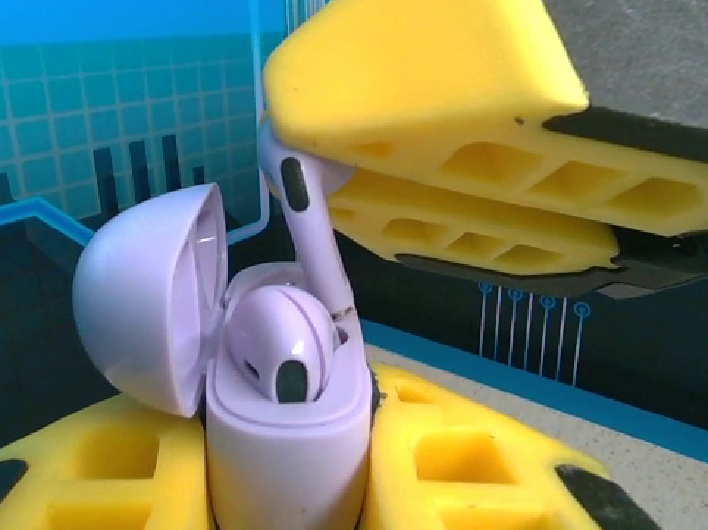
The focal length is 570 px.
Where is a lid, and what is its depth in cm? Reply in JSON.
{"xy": [152, 272], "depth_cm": 6.3}
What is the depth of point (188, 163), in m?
0.675
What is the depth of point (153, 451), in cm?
6.6
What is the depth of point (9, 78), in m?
0.507
